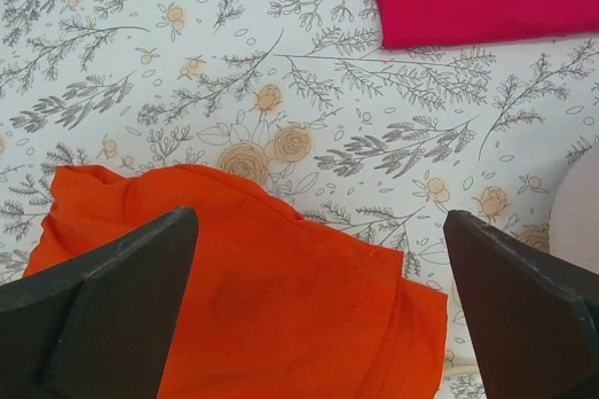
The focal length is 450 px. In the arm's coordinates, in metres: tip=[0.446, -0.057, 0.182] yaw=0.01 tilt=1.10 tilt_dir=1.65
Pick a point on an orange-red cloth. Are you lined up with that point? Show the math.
Orange-red cloth: at (304, 335)
Where the gripper would land, going straight down: (351, 241)
Gap right in the picture ~ -0.025 m
Gap up in the picture ~ -0.055 m
Picture right, in the arm's axes = (cos(yaw), sin(yaw)) = (cos(0.01), sin(0.01)) = (1.000, 0.010)
Picture up, in the arm's axes = (-sin(yaw), cos(yaw)) = (-0.010, 1.000)
Move = gap right * picture right + gap up * picture up = -0.025 * (1.000, 0.010) + (-0.055) * (-0.010, 1.000) = (-0.024, -0.055) m
New position = tip + move = (0.446, -0.057) + (-0.024, -0.055) = (0.422, -0.112) m
Length of the move = sqrt((-0.024)**2 + (-0.055)**2) = 0.060 m
Lined up (within 0.02 m)? 0.060 >= 0.02, so no
